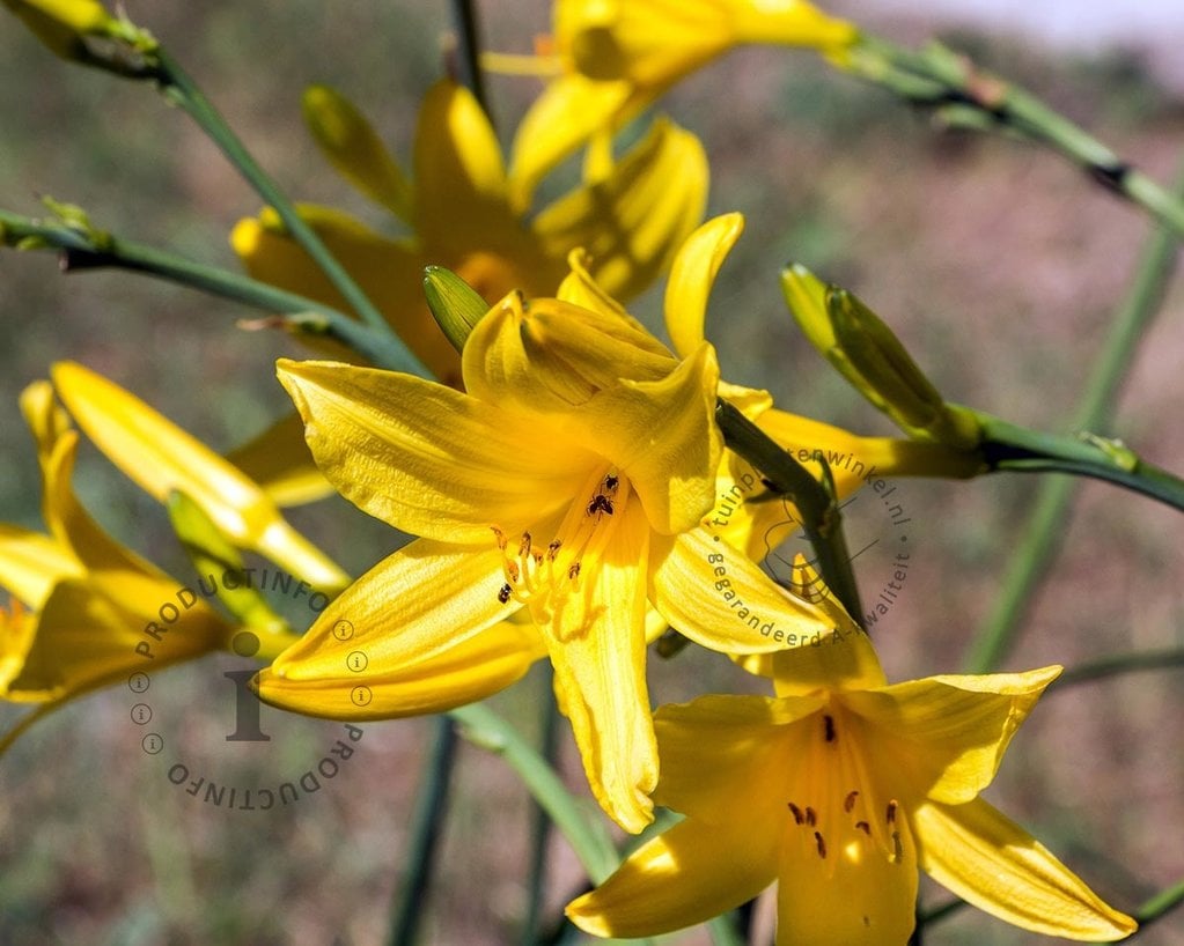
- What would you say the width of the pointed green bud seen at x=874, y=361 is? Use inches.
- 0.4 in.
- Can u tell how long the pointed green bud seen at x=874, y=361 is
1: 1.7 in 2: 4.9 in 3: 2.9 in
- 1
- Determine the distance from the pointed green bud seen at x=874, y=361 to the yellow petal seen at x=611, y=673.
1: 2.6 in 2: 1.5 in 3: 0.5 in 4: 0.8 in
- 1
